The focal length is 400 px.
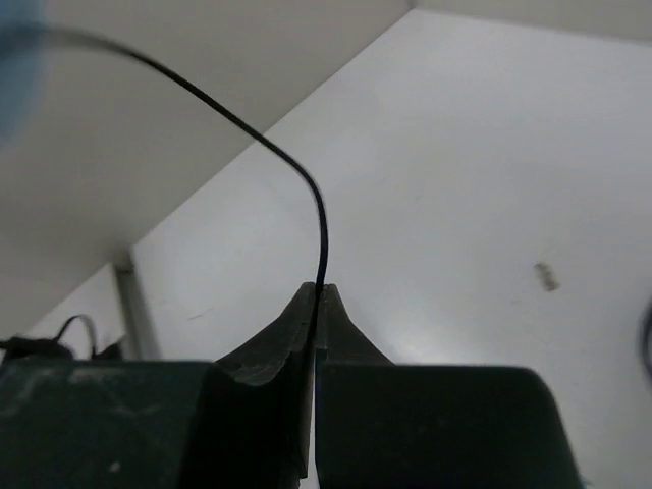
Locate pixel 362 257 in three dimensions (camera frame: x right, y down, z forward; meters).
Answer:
(0.031, 0.018, 0.466)

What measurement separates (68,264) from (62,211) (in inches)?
3.98

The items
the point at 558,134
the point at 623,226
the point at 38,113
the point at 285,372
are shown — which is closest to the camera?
the point at 285,372

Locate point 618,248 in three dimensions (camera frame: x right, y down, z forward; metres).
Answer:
(0.248, 0.006, 0.346)

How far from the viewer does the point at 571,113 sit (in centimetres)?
44.7

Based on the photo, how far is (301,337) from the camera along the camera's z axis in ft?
0.301

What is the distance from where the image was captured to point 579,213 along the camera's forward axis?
0.379m

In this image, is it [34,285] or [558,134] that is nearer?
[558,134]

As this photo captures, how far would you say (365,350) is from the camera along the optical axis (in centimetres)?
8.4

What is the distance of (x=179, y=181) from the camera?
71.3 centimetres

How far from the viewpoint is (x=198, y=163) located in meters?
0.714

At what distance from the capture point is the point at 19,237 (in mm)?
621

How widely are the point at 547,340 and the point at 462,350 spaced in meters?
0.070

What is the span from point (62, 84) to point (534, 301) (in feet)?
2.159

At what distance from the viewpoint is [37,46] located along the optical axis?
52.2 centimetres

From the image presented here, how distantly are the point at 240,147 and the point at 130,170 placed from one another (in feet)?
0.626

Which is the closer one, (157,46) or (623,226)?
(623,226)
